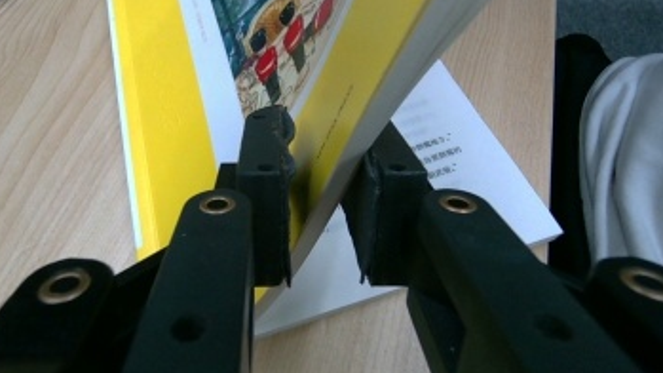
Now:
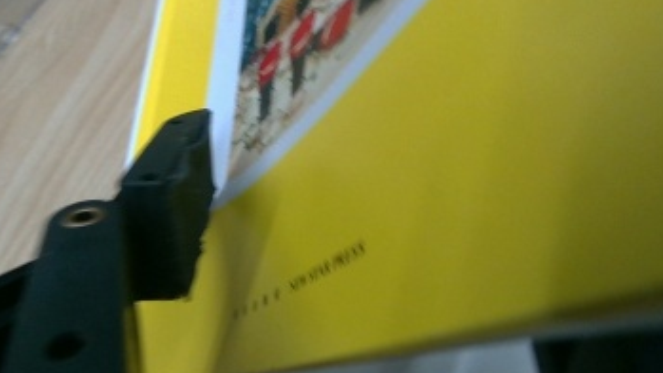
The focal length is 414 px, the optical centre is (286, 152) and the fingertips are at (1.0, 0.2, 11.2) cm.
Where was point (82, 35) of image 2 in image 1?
[21, 64]
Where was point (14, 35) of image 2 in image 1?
out of view
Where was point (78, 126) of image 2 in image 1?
[29, 154]
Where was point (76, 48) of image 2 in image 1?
[16, 78]
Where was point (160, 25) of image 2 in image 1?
[119, 54]
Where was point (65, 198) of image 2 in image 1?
[23, 226]
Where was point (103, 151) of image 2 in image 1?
[60, 177]
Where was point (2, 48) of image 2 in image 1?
out of view
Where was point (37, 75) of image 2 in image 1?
out of view
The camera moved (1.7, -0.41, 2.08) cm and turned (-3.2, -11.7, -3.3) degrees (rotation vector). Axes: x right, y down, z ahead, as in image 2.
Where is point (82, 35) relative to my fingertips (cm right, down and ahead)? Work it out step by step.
In image 1: (21, 64)
Lens distortion: small
With the camera's turn undone = (21, 64) rotated by (3.2, 11.7, 3.3) degrees = (131, 38)
Disparity in x = 131 - 82 = 49 px
Pixels from centre = 131 - 286 = -155 px
Depth = (focal length × move right - pixels from centre × move ahead) / disparity = (414 × 1.7 - (-155) × 2.08) / 49 = (703.8 - (-322.4)) / 49 = 1026.2 / 49 = 20.9 cm
Right of the camera ≈ -10.4 cm
Down from the camera ≈ -6.0 cm
From the fingertips = (right, down, depth) - fingertips = (-10.4, -6.0, 20.9) - (1.0, 0.2, 11.2) = (-11.4, -6.2, 9.7) cm
Is that point where the fingertips would close? no
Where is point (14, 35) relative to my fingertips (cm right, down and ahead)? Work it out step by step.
In image 1: out of view, so can't triangulate
Depth ≈ 22.9 cm
Right of the camera ≈ -15.3 cm
Down from the camera ≈ -6.6 cm
From the fingertips = (right, down, depth) - fingertips = (-15.3, -6.6, 22.9) - (1.0, 0.2, 11.2) = (-16.3, -6.8, 11.7) cm
Is that point where the fingertips would close? no
